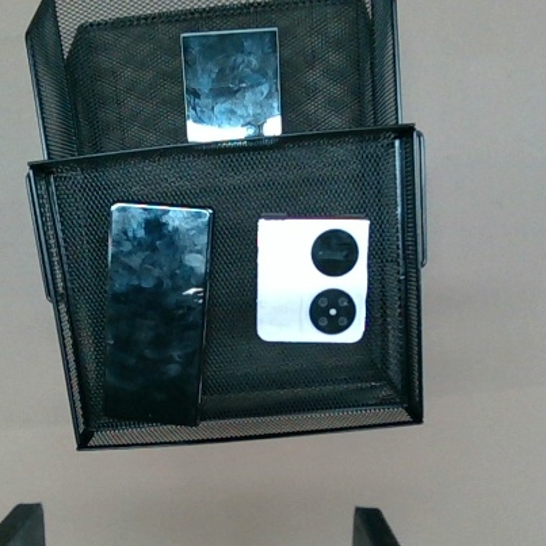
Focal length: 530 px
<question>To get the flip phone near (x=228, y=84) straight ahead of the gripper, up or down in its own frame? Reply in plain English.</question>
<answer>To aim directly at the flip phone near (x=228, y=84), the end effector must shift, in its own frame, up.</answer>
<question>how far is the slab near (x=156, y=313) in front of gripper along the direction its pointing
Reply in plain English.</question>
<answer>Counting only the direction the gripper points, the slab near (x=156, y=313) is ahead of the jaw tips by 0.213 m.</answer>
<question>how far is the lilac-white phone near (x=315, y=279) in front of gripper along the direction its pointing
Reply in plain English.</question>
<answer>Counting only the direction the gripper points, the lilac-white phone near (x=315, y=279) is ahead of the jaw tips by 0.200 m.</answer>
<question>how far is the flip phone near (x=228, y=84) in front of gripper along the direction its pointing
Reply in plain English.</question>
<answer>Counting only the direction the gripper points, the flip phone near (x=228, y=84) is ahead of the jaw tips by 0.266 m.</answer>
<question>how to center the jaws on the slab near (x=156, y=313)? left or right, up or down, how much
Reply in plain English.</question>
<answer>Centering the claw on the slab near (x=156, y=313) means moving it 0.044 m left and 0.045 m up.</answer>
